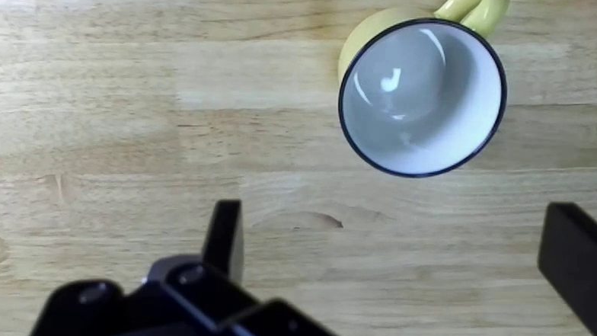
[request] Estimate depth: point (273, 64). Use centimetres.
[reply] 40 centimetres.
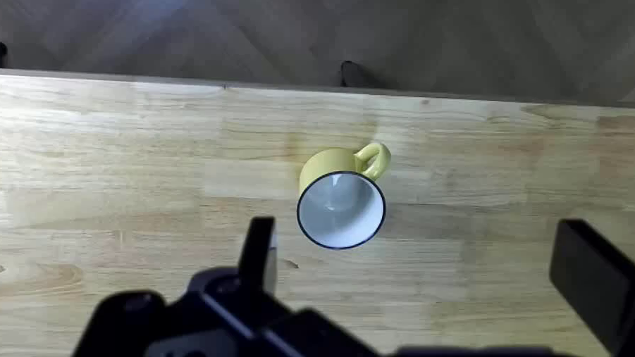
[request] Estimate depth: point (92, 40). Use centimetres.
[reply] 127 centimetres.
